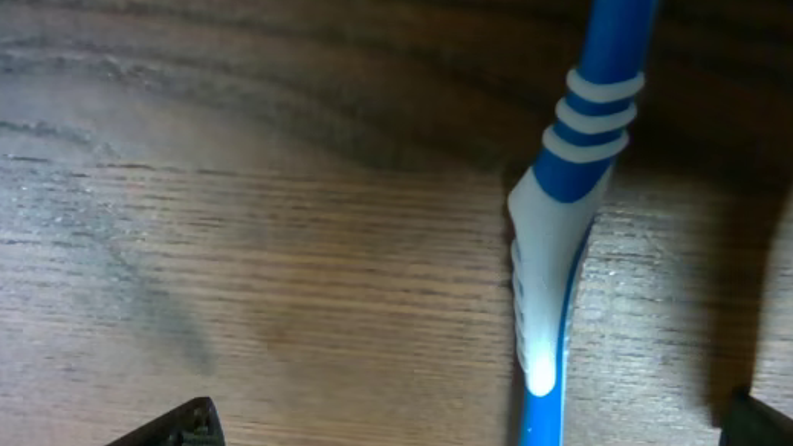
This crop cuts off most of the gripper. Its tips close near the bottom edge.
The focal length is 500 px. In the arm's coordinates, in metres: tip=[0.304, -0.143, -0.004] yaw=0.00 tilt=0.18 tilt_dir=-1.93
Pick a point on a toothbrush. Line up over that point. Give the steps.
Toothbrush: at (556, 194)
Where the gripper would land: (460, 392)
Error right in the image ≈ 0.013 m
Error up in the image ≈ 0.051 m
Image right, in the arm's axes = (cos(yaw), sin(yaw)) = (cos(0.00), sin(0.00)) = (1.000, 0.000)
Image up, in the arm's axes = (-sin(yaw), cos(yaw)) = (0.000, 1.000)
Move = error right * image right + error up * image up = 0.013 * (1.000, 0.000) + 0.051 * (0.000, 1.000) = (0.013, 0.051) m
New position = tip + move = (0.304, -0.143) + (0.013, 0.051) = (0.317, -0.092) m
Distance to move = sqrt(0.013^2 + 0.051^2) = 0.053 m
Lined up before the move (within 0.02 m)? 0.053 >= 0.02, so no
